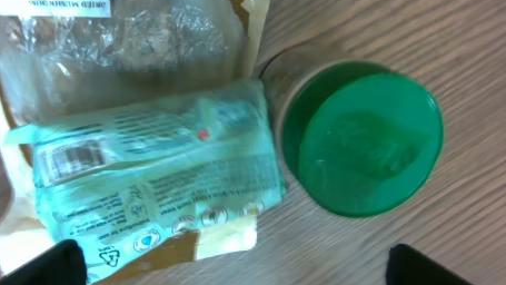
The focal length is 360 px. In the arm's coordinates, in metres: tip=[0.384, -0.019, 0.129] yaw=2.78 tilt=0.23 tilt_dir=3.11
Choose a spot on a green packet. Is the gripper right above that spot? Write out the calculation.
Green packet: pixel (157, 168)
Spot straight below the gripper: (207, 144)
Offset right in the picture ≈ -0.024 m
Offset up in the picture ≈ -0.008 m
Picture right, in the arm's axes = (cos(yaw), sin(yaw)) = (cos(2.78), sin(2.78)) = (-0.935, 0.354)
Picture up, in the arm's axes = (-sin(yaw), cos(yaw)) = (-0.354, -0.935)
Move = offset right × picture right + offset up × picture up = -0.024 × (-0.935, 0.354) + (-0.008) × (-0.354, -0.935) = (0.025, -0.001) m
Target = tip + move = (0.384, -0.019) + (0.025, -0.001) = (0.409, -0.020) m
Distance to move = √(0.025² + (-0.001)²) = 0.025 m
Lined up (within 0.02 m)? 0.025 ≥ 0.02, so no
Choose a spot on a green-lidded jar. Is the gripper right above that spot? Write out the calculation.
Green-lidded jar: pixel (357, 119)
Spot straight below the gripper: (207, 144)
Offset right in the picture ≈ 0.057 m
Offset up in the picture ≈ 0.018 m
Picture right, in the arm's axes = (cos(yaw), sin(yaw)) = (cos(2.78), sin(2.78)) = (-0.935, 0.354)
Picture up, in the arm's axes = (-sin(yaw), cos(yaw)) = (-0.354, -0.935)
Move = offset right × picture right + offset up × picture up = 0.057 × (-0.935, 0.354) + 0.018 × (-0.354, -0.935) = (-0.060, 0.003) m
Target = tip + move = (0.384, -0.019) + (-0.060, 0.003) = (0.324, -0.016) m
Distance to move = √((-0.060)² + 0.003²) = 0.060 m
Lined up (within 0.02 m)? 0.060 ≥ 0.02, so no
